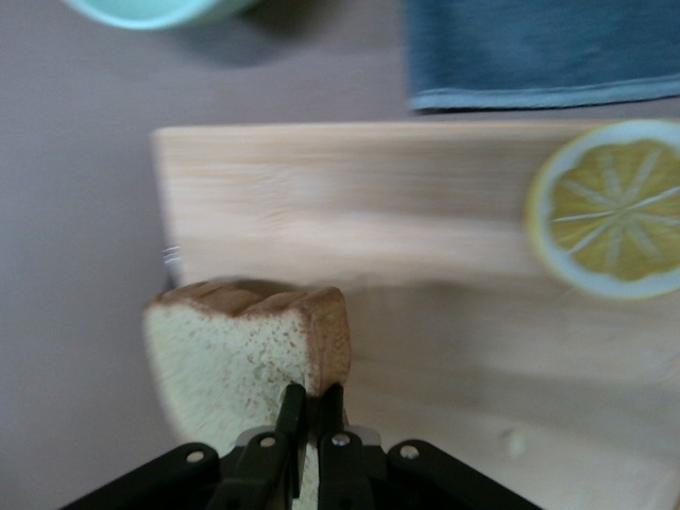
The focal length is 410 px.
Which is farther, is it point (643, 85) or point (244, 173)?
point (244, 173)

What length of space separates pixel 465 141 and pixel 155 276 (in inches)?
7.96

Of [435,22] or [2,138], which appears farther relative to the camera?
[2,138]

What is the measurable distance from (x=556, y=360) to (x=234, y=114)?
180mm

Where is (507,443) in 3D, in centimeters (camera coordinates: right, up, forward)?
(7.3, -8.2, 18.0)

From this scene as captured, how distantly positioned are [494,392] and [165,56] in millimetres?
224

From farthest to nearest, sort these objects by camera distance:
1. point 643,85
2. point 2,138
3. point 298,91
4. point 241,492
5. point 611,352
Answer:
point 2,138, point 298,91, point 611,352, point 643,85, point 241,492

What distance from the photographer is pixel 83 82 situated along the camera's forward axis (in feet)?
0.767

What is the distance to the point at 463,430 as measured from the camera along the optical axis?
18.7 cm

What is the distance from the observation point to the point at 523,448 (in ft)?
0.583

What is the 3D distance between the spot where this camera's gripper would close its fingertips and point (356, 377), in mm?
42

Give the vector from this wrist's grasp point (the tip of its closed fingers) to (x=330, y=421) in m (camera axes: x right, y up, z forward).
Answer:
(0.007, 0.007, -0.032)

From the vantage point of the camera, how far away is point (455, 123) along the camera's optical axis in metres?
0.151

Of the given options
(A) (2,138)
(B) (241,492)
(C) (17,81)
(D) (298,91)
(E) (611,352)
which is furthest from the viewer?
(A) (2,138)

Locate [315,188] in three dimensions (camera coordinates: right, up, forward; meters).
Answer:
(-0.012, 0.030, 0.181)

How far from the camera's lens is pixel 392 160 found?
16.3 centimetres

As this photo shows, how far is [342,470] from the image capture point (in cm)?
9.8

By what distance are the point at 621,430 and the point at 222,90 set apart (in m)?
0.226

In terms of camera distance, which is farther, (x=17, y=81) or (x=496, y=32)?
(x=17, y=81)

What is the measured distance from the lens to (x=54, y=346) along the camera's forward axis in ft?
1.094

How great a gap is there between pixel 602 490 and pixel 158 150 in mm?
257

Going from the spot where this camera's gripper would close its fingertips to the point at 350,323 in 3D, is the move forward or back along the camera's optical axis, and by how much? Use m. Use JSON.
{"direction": "forward", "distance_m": 0.030}

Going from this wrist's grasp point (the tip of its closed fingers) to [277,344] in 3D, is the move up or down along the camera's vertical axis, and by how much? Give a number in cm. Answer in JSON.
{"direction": "up", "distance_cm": 2.7}

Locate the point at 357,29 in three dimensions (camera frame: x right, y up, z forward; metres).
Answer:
(0.006, 0.092, 0.165)

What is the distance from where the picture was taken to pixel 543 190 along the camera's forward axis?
142 millimetres

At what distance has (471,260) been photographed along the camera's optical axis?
0.162 meters

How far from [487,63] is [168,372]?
0.654 feet
